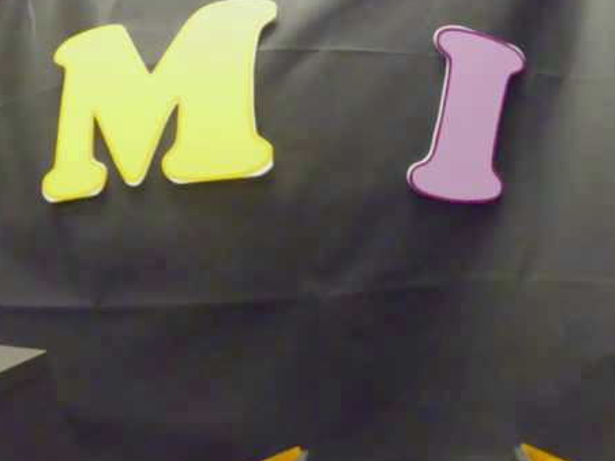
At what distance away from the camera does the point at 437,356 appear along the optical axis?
0.604 m

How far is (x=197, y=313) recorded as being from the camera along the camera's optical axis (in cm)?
60.3

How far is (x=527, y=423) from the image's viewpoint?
573mm

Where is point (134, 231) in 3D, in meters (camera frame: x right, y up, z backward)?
(-0.250, 0.006, -0.593)

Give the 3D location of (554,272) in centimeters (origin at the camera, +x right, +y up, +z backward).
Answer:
(35.7, -6.4, -56.7)

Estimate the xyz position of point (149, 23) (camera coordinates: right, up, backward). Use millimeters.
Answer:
(-266, 366, -570)

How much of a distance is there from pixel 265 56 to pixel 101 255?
389 mm

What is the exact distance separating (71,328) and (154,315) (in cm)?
16.3

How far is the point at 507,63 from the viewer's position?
1.836 ft

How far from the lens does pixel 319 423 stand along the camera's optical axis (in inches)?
24.15

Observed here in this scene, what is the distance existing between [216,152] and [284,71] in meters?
0.153

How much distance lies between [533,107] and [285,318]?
508 millimetres

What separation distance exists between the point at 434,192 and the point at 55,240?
0.576 meters

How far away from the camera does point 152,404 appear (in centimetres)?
61.5

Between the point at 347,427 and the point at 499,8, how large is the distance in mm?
787

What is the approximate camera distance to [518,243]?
59.3cm

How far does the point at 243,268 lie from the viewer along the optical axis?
1.957 feet

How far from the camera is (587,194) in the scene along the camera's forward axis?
21.14 inches
